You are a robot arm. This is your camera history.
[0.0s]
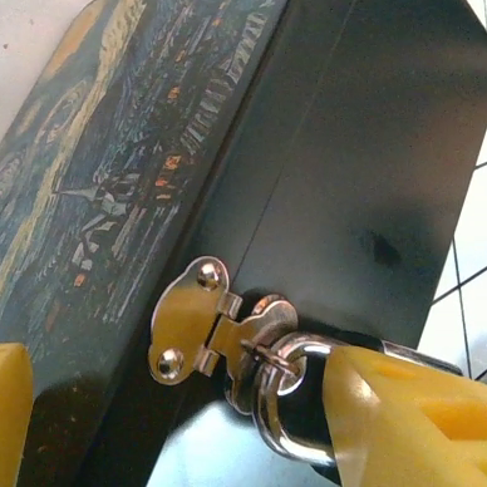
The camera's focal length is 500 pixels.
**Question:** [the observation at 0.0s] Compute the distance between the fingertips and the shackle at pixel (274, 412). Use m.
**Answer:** 0.02

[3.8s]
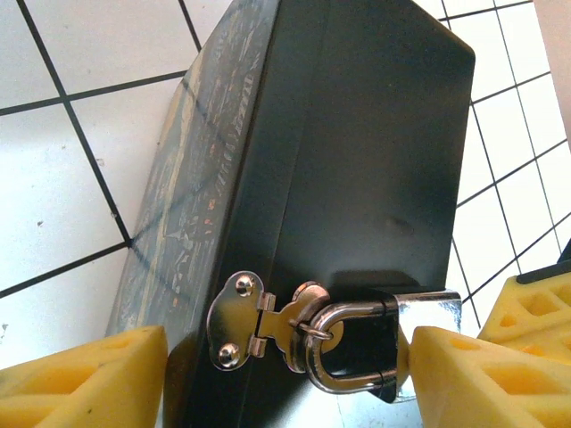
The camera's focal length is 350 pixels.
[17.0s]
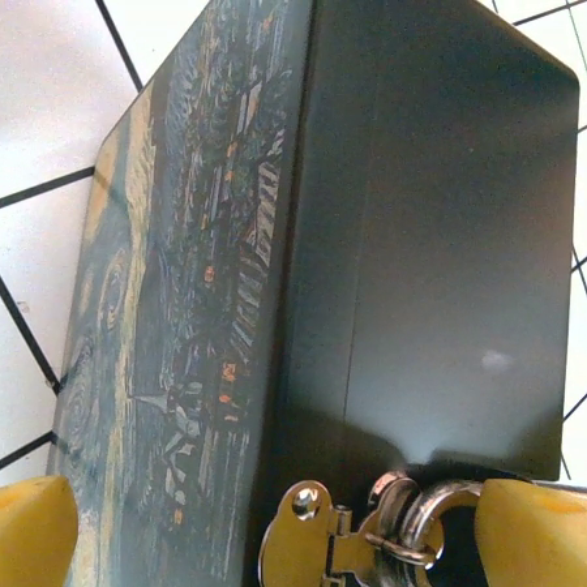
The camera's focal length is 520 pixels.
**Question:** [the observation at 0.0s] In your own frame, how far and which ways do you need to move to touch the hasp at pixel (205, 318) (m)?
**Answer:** right 0.00, up 0.01, forward 0.00

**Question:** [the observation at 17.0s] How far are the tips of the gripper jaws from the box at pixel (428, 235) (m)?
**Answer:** 0.06

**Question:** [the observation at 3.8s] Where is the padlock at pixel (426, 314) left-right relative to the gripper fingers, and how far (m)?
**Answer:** right 0.04

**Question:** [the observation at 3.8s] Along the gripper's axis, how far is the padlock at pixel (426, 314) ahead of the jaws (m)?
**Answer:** 0.02

